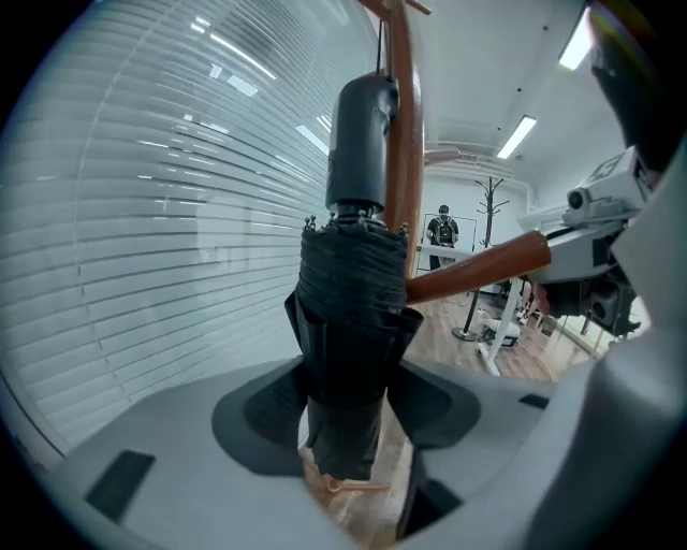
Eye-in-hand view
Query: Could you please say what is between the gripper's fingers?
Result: A folded black umbrella.
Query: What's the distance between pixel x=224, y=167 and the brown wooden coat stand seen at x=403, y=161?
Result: 252mm
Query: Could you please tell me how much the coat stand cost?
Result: Sorry, the photo can't tell that.
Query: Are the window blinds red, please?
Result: No, they aren't.
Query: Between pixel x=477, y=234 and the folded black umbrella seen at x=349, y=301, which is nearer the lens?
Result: the folded black umbrella seen at x=349, y=301
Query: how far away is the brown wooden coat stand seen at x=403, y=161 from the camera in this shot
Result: 103mm
